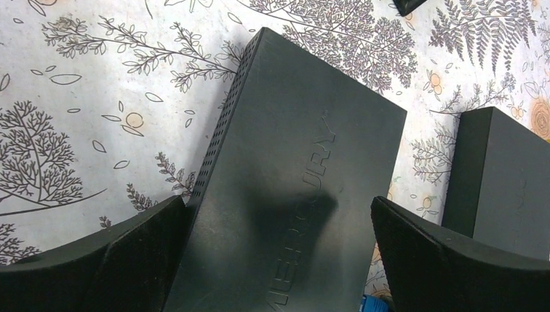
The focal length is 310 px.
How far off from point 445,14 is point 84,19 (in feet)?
0.82

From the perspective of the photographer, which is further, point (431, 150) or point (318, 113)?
point (431, 150)

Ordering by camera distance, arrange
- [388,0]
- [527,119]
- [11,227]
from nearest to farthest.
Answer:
[11,227] → [388,0] → [527,119]

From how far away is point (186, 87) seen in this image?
15.9cm

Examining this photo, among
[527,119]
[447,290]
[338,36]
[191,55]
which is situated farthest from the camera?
[527,119]

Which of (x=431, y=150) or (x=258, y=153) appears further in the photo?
(x=431, y=150)

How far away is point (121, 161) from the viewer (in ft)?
0.47

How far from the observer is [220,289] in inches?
5.13

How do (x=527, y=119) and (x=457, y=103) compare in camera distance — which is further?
(x=527, y=119)

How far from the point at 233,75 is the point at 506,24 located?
270 mm

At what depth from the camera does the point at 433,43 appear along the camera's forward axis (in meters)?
0.24

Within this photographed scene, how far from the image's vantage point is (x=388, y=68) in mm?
216

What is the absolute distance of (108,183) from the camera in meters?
0.14

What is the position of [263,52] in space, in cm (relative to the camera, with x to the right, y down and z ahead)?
(-0.5, -4.8, 14.6)

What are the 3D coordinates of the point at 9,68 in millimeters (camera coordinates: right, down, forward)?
(-108, -36, 130)

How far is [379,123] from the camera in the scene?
0.562ft

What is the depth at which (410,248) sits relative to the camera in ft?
0.33

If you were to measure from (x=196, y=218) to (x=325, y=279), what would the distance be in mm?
71

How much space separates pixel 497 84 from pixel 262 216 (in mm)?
255

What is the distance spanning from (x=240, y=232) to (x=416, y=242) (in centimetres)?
7.1

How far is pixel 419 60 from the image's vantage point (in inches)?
9.02

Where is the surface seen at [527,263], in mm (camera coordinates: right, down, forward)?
(56, 24, 67)

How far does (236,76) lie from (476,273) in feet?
0.43
